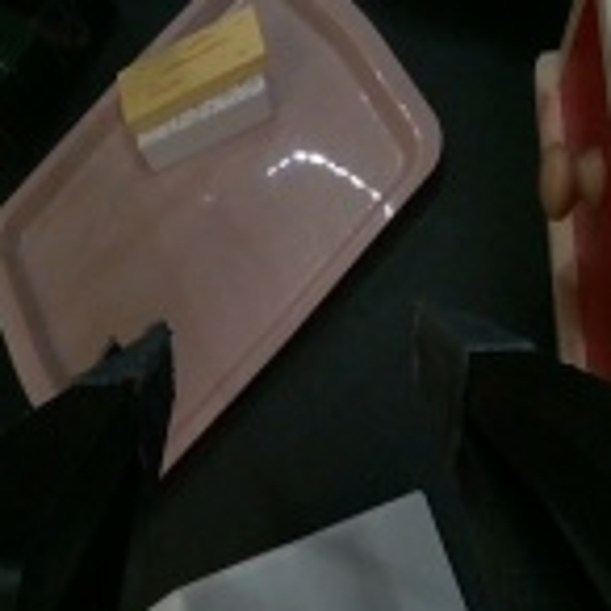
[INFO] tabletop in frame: Yes
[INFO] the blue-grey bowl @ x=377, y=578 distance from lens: Not in the image
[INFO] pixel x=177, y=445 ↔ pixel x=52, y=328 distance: 8.8 cm
